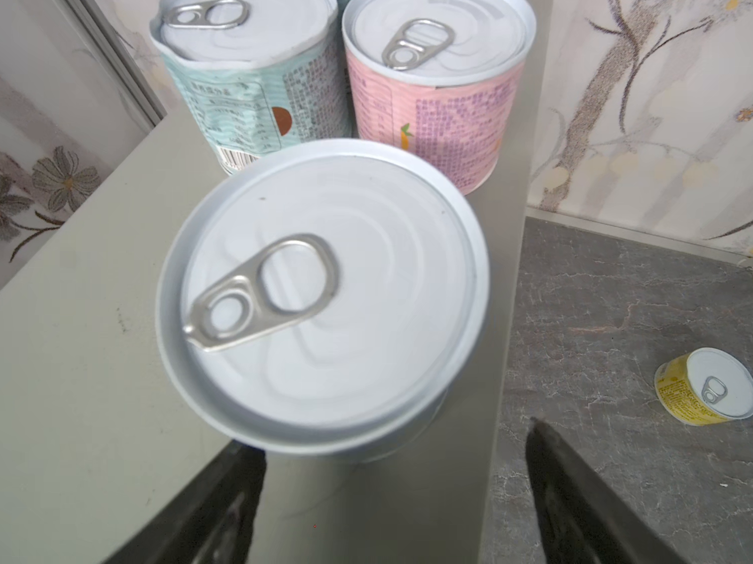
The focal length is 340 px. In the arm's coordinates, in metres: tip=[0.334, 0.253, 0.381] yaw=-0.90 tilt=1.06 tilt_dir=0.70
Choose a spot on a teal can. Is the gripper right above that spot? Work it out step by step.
Teal can: at (321, 295)
Going straight down, the gripper lands at: (390, 445)
Error right in the image ≈ -0.013 m
Error up in the image ≈ 0.024 m
Image right, in the arm's axes = (cos(yaw), sin(yaw)) = (cos(-0.90), sin(-0.90)) = (0.622, -0.783)
Image up, in the arm's axes = (-sin(yaw), cos(yaw)) = (0.783, 0.622)
Move = error right * image right + error up * image up = -0.013 * (0.622, -0.783) + 0.024 * (0.783, 0.622) = (0.011, 0.025) m
Goal = tip + move = (0.334, 0.253) + (0.011, 0.025) = (0.345, 0.278) m
Length of the move = sqrt(0.011^2 + 0.025^2) = 0.027 m
Lined up (within 0.02 m)? 0.027 >= 0.02, so no
